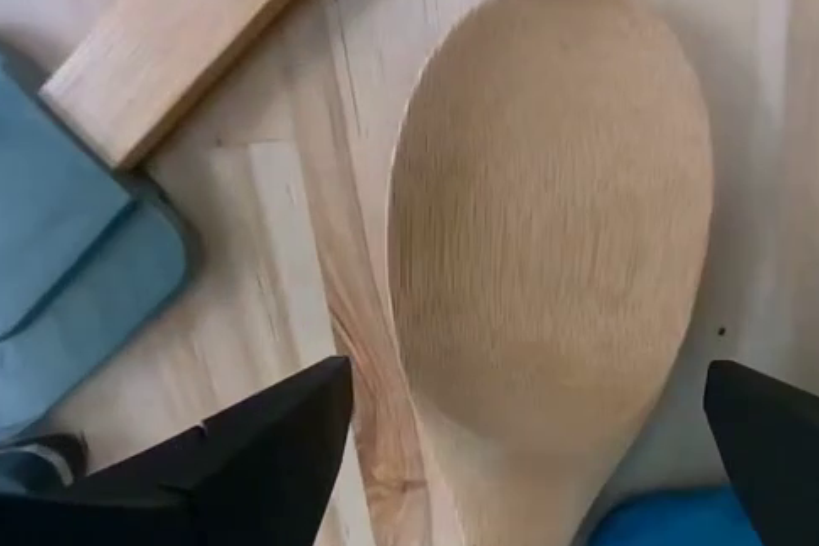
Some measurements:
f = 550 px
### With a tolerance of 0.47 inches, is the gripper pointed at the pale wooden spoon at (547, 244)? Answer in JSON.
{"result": false}

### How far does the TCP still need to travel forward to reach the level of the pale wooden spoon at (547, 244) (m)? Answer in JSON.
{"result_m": 0.007}

